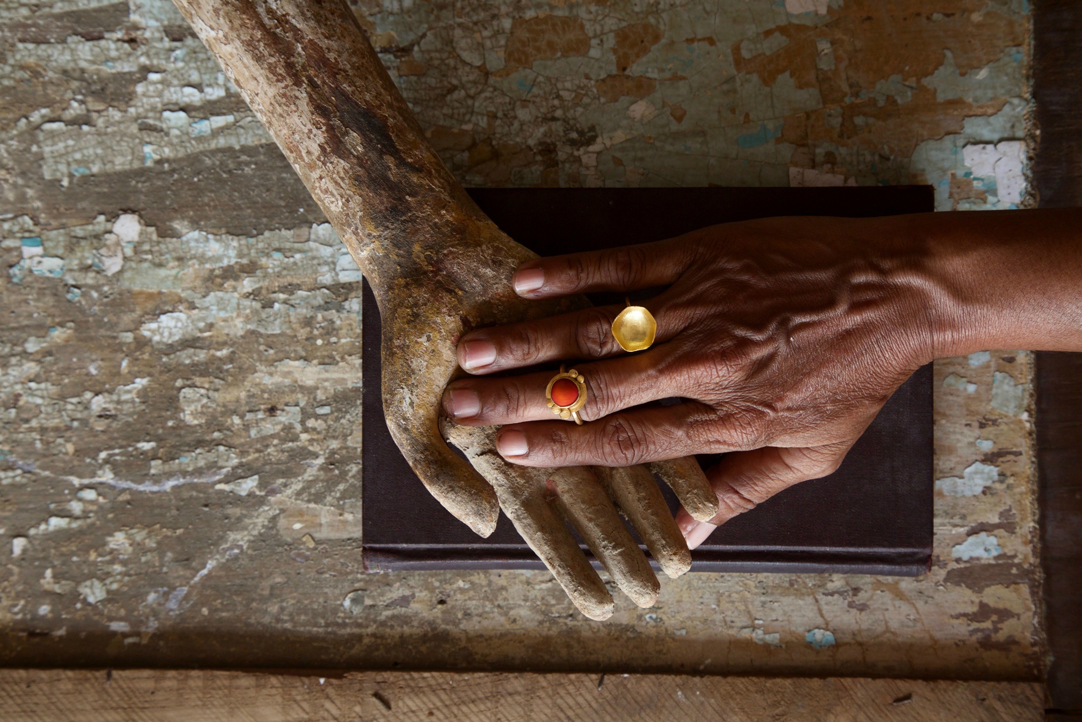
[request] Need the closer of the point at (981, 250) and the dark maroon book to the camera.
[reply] The point at (981, 250)
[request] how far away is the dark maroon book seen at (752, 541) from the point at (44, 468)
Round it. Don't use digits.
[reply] Twenty-nine centimetres
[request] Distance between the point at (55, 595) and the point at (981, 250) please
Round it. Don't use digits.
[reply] Thirty-seven centimetres
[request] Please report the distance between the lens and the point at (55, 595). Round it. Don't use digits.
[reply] Twenty-nine centimetres
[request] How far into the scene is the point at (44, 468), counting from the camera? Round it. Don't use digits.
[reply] Twenty-nine centimetres
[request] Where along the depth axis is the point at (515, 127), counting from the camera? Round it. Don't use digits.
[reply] Twenty-eight centimetres
